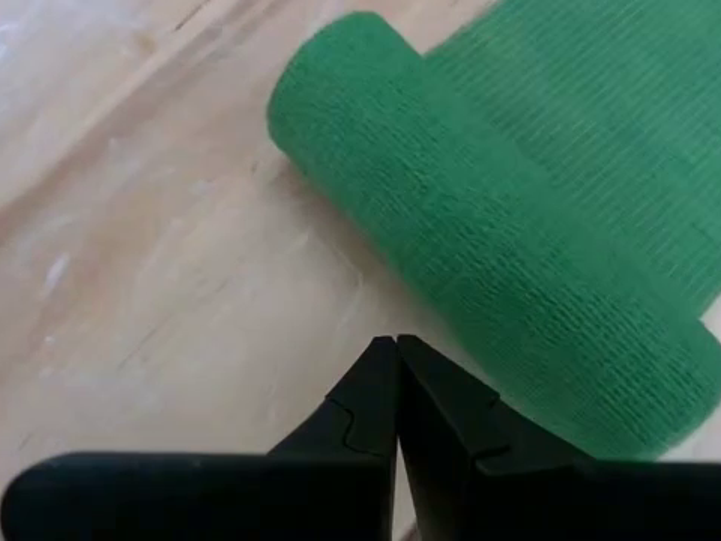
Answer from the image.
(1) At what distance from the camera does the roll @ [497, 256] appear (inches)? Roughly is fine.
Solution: I'd estimate 4 inches.
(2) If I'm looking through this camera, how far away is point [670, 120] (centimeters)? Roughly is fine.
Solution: The depth is 14 centimeters.
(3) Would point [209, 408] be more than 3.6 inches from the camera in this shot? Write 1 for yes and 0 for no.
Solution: 1
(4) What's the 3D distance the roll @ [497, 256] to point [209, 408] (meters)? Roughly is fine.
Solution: Best guess: 0.07 meters.
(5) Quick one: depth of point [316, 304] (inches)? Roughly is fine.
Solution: About 5 inches from the camera.
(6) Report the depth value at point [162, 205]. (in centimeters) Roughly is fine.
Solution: 12 centimeters from the camera.
